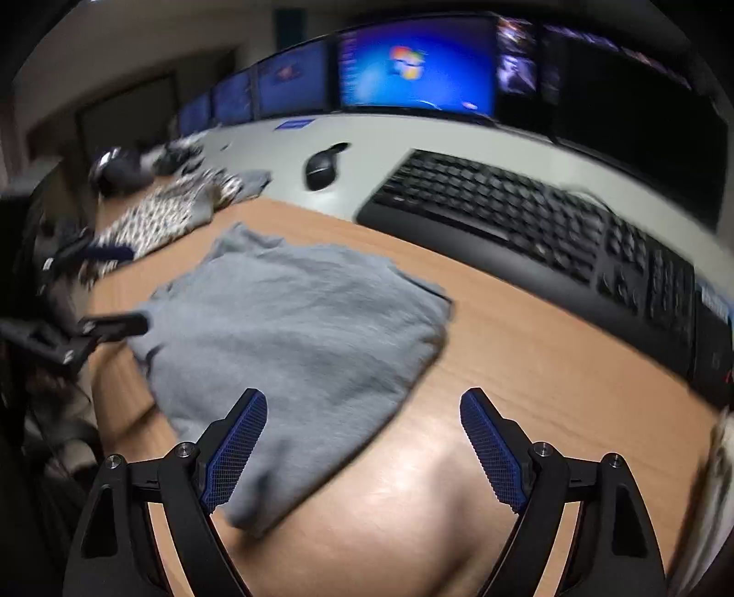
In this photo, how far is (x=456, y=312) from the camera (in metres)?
0.232

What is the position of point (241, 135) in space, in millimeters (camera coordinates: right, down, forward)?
(-447, -652, 823)

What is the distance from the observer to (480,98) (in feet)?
1.542

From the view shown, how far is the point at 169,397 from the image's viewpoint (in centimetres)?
16.2

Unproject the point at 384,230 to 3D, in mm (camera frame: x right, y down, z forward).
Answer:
(25, -98, 329)

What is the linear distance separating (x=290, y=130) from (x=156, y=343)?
737mm

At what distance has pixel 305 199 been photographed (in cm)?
42.5

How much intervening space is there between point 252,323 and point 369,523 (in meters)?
0.154

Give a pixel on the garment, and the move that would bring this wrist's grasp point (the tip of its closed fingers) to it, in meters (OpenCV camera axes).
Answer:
[293, 330], offset (-0.048, -0.025, 0.056)

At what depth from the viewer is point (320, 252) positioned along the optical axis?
0.230m

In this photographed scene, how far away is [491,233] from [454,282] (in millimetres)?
72

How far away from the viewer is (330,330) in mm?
184

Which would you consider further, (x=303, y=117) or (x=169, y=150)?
(x=169, y=150)

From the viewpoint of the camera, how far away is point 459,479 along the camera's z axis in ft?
0.445

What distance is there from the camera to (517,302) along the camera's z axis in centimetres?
23.4

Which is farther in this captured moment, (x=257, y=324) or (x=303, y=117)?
(x=303, y=117)

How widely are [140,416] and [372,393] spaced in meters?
0.191

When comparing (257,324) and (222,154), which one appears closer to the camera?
(257,324)
